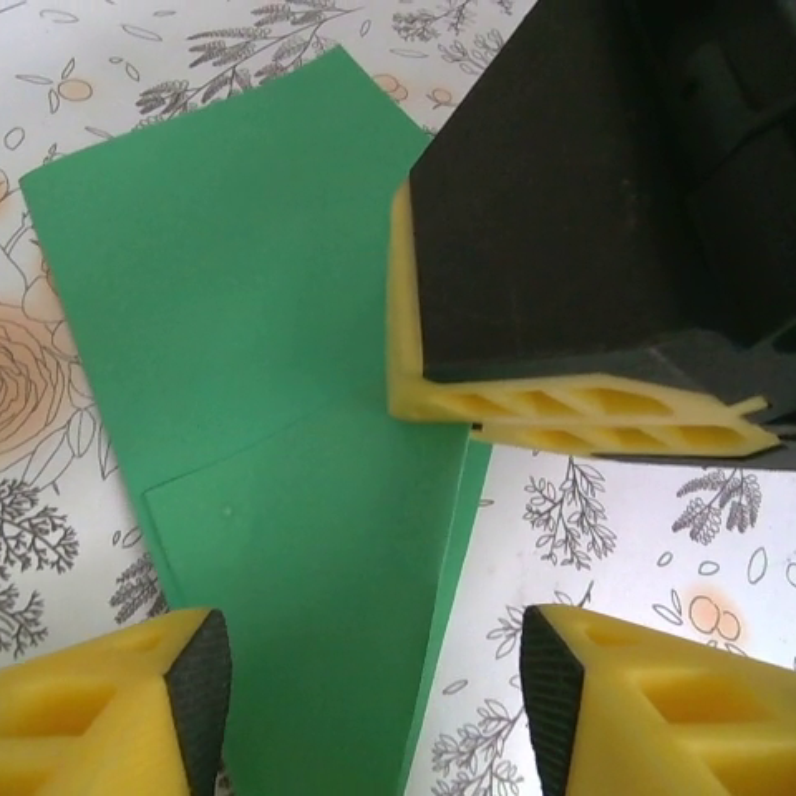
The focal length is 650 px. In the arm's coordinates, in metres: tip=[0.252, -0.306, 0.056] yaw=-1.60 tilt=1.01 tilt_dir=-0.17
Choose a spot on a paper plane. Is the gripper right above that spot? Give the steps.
Paper plane: at (242, 317)
Where the gripper would land: (336, 669)
Offset right in the picture ≈ -0.024 m
Offset up in the picture ≈ 0.077 m
Picture right, in the arm's axes = (cos(yaw), sin(yaw)) = (cos(-1.60), sin(-1.60)) = (-0.029, -1.000)
Picture up, in the arm's axes = (-sin(yaw), cos(yaw)) = (1.000, -0.029)
Move = offset right × picture right + offset up × picture up = -0.024 × (-0.029, -1.000) + 0.077 × (1.000, -0.029) = (0.078, 0.022) m
Goal = tip + move = (0.252, -0.306) + (0.078, 0.022) = (0.330, -0.284) m
Length of the move = √(0.078² + 0.022²) = 0.081 m
Lined up (within 0.02 m)? 0.081 ≥ 0.02, so no
